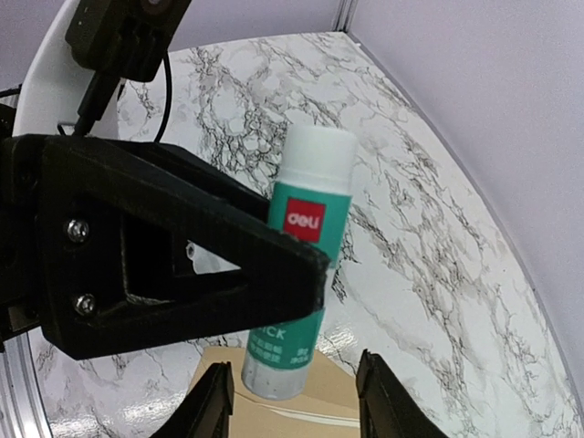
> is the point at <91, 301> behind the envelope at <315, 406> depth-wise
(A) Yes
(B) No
B
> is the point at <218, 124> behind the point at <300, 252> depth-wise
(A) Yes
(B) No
A
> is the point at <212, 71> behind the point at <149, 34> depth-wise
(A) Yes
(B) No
A
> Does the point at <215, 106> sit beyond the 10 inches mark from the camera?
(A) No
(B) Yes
B
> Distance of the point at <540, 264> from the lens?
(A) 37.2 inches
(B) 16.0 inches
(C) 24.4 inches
B
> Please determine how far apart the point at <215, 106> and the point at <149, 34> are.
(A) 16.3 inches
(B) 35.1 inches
A
